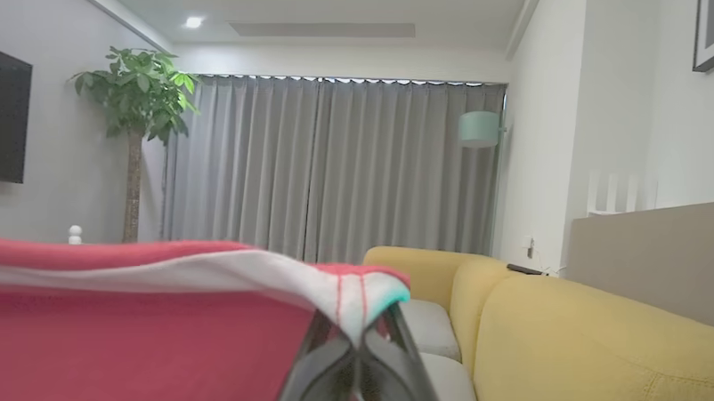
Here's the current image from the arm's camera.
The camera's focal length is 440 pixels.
**From the camera, how far is pixel 189,229 (feet)? Answer in a sentence.**
It's roughly 13.2 feet from the lens.

**Please give distance of pixel 189,229 from pixel 306,212. Give it in feet. Answer in a sentence.**
They're about 3.6 feet apart.

**Can you estimate how far pixel 126,87 is from pixel 595,266 (feet)? Tell me briefly.**
About 10.4 feet.

**How far off is pixel 586,237 from whoever took this picture (feet)? Tell me briefly.**
Estimated at 4.9 feet.

**Pixel 231,216 is how far from the camera (feet)? Answer in a sentence.**
Its depth is about 13.2 feet.

**Tell me the distance between pixel 232,117 and pixel 231,216. Give it in feet. Answer in a sentence.**
I get 3.0 feet.

**Estimate how far from the lens pixel 306,212 is. Give it in feet. Tell me briefly.**
Estimated at 12.8 feet.

**Which is at a greater distance from the camera, pixel 126,87 or pixel 232,117? Answer in a sentence.**
That's pixel 232,117.

